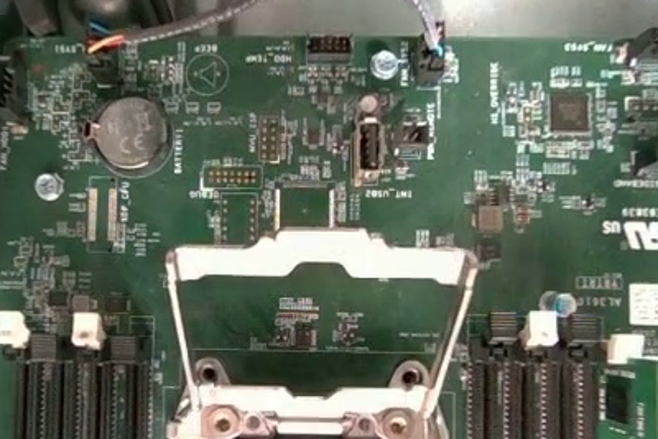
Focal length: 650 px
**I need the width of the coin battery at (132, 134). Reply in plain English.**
A grasp on the coin battery at (132, 134) requires a jaw opening of about 22 mm.

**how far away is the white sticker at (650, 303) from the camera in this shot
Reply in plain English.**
Relative to the camera, the white sticker at (650, 303) sits at a depth of 178 mm.

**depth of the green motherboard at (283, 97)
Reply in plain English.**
The distance from the camera to the green motherboard at (283, 97) is 185 mm.

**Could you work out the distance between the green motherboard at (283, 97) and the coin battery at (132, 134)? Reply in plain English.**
A straight line from the green motherboard at (283, 97) to the coin battery at (132, 134) would be 44 mm long.

